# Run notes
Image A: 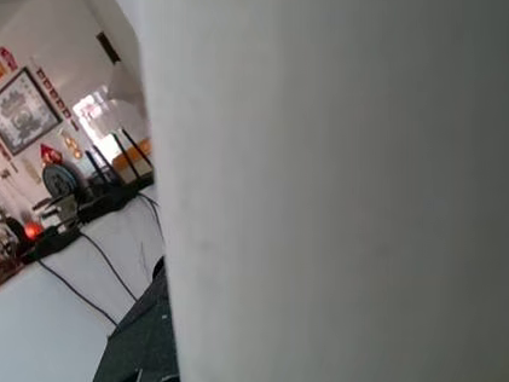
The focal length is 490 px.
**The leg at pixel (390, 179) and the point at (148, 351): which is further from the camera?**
The point at (148, 351)

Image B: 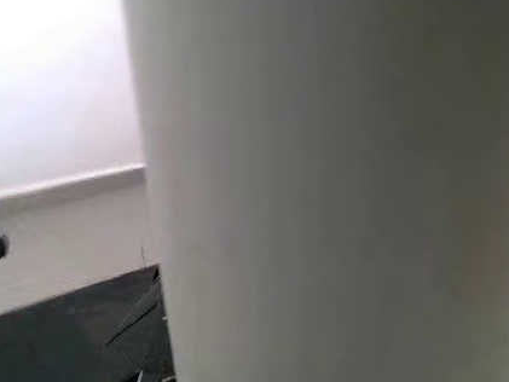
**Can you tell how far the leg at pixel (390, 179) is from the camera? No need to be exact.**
0.05 m

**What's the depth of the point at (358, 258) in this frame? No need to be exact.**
0.05 m

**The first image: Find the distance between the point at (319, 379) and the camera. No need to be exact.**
0.06 m

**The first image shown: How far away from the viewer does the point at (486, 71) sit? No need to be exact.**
0.04 m

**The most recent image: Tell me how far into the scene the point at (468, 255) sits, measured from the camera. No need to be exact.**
0.05 m

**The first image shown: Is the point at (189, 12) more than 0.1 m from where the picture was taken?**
No

